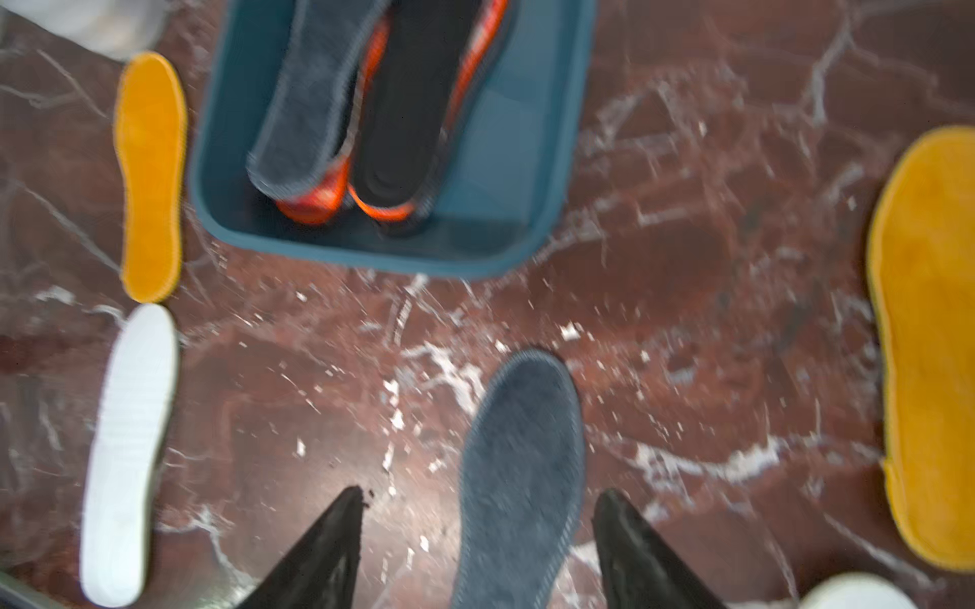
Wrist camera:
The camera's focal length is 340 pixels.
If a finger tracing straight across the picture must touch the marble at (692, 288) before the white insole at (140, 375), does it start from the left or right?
right
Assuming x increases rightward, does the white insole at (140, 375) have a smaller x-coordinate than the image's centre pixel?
yes
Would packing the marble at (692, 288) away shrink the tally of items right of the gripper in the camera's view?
yes
